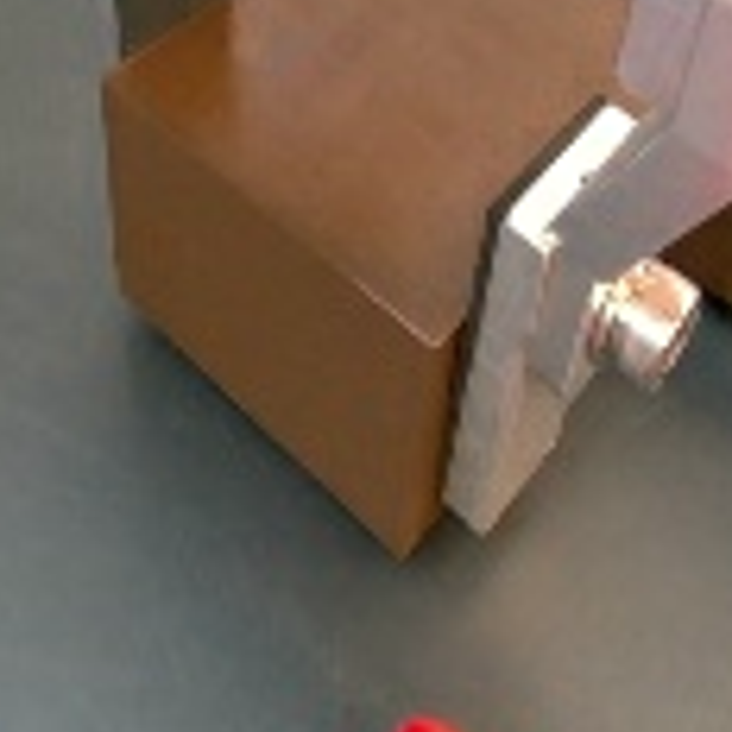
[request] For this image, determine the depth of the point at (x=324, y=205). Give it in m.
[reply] That's 0.142m.
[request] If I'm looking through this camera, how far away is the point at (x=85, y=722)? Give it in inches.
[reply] Around 4.7in.
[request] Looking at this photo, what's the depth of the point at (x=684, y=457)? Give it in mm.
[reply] That's 157mm.
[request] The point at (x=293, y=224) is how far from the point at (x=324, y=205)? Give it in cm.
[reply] About 0.5cm.
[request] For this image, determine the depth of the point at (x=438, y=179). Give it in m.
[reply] About 0.148m.
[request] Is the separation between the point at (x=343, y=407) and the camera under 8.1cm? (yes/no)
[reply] no
